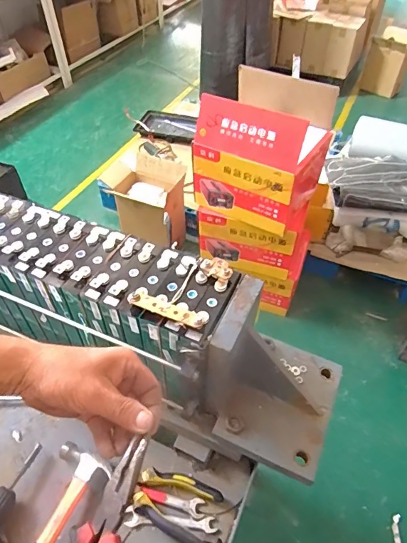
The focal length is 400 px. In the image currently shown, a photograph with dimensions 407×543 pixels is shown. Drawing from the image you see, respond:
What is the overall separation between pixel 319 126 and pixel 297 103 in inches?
3.98

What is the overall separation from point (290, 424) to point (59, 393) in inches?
15.49

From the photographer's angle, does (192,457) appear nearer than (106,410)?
No

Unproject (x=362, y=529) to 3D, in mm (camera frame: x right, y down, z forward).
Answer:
(468, 757, 1165)

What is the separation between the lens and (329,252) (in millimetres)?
1767

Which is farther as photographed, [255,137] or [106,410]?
[255,137]

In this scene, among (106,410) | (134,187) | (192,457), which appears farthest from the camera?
(134,187)

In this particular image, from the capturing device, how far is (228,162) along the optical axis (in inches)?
49.27

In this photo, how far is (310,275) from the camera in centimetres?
182.3

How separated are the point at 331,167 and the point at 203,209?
2.345ft

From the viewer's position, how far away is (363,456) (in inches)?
52.46

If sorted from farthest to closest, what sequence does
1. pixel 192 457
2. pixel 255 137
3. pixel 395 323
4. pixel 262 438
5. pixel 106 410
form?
pixel 395 323, pixel 255 137, pixel 192 457, pixel 262 438, pixel 106 410

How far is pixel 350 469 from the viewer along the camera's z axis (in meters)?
1.304

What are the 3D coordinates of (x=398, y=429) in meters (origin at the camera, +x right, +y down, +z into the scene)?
(0.678, 0.549, 1.380)

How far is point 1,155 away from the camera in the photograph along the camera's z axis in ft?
7.945

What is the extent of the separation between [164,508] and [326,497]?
0.834 m

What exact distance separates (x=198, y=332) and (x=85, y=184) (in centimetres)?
203.5

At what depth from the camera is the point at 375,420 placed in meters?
1.407

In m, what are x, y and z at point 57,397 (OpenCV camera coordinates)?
(-0.129, 0.112, 0.352)

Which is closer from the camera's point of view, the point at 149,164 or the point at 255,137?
the point at 255,137

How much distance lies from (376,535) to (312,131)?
121.8 centimetres

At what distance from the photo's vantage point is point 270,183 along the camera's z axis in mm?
1209

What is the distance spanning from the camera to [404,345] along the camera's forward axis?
4.979 ft
